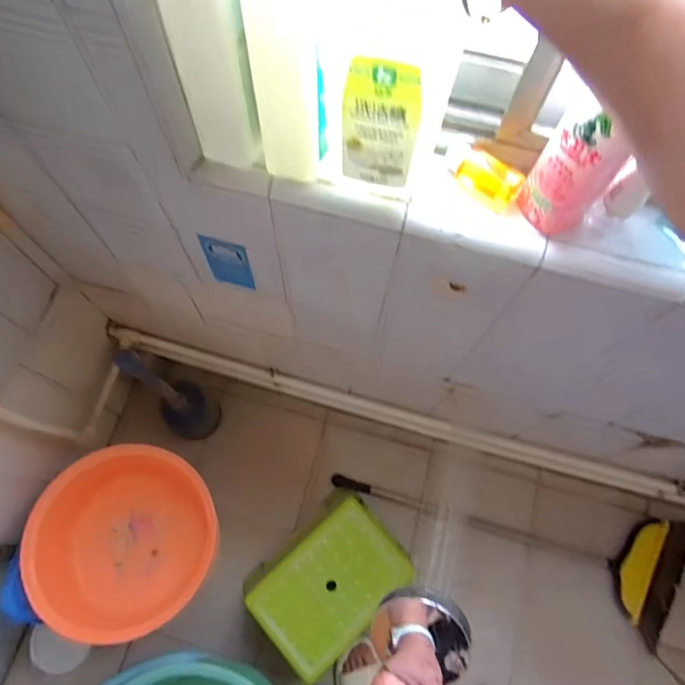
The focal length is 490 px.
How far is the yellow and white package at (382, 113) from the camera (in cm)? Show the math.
Edges: (389, 60), (371, 183)
Real size ≈ 11.1 cm
Size in the image = √((389 − 371)² + (183 − 60)²) = 124 px
Depth = focal length × real size / size in the image = 490 × 11.1 / 124 = 43.9 cm
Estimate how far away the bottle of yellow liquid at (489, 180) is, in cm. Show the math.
Edges: (459, 162), (518, 198)
Real size ≈ 7.6 cm
Size in the image = √((518 − 459)² + (198 − 162)²) = 69 px
Depth = focal length × real size / size in the image = 490 × 7.6 / 69 = 54.0 cm
